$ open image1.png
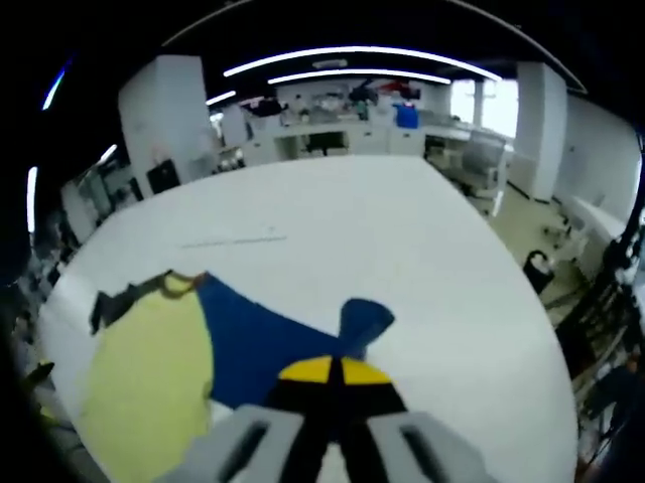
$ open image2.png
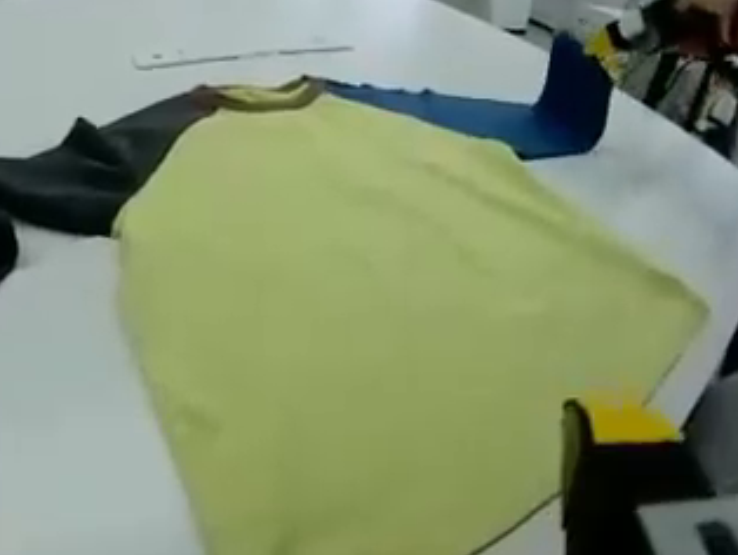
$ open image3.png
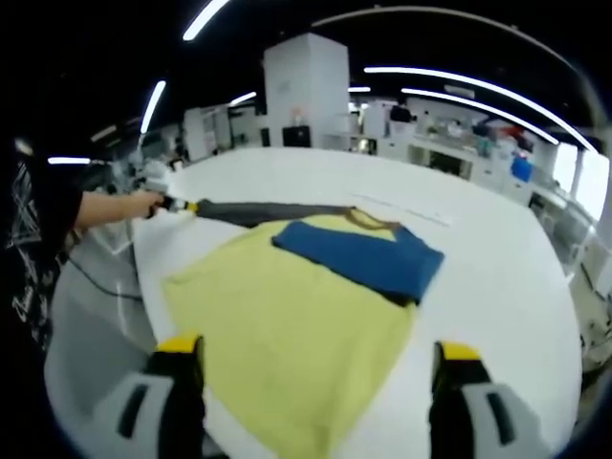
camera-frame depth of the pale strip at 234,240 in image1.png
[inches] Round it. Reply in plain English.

Measured from the camera, the pale strip at 234,240 in image1.png is 17 inches away.

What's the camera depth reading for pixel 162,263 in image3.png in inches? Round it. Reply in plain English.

The distance between the lens and pixel 162,263 in image3.png is 14 inches.

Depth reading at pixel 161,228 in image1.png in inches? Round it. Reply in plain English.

The camera sees pixel 161,228 in image1.png at a depth of 22 inches.

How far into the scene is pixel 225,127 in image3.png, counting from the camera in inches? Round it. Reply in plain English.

Pixel 225,127 in image3.png sits 170 inches from the camera.

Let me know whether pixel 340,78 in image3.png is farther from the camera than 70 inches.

yes

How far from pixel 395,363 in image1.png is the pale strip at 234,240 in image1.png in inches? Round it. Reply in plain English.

The distance of the pale strip at 234,240 in image1.png from pixel 395,363 in image1.png is about 15 inches.

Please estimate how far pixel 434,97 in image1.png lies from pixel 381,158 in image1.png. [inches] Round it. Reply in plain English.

The distance separating pixel 434,97 in image1.png and pixel 381,158 in image1.png is roughly 237 inches.

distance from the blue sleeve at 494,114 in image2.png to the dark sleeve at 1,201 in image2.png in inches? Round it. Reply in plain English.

Straight-line distance, the blue sleeve at 494,114 in image2.png to the dark sleeve at 1,201 in image2.png: 19 inches.

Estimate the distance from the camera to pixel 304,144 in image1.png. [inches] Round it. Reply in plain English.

The distance between the lens and pixel 304,144 in image1.png is 111 inches.

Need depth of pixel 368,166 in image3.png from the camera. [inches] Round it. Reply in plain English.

In camera coordinates, pixel 368,166 in image3.png has a depth of 30 inches.

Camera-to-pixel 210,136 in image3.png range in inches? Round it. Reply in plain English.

Pixel 210,136 in image3.png sits 167 inches from the camera.

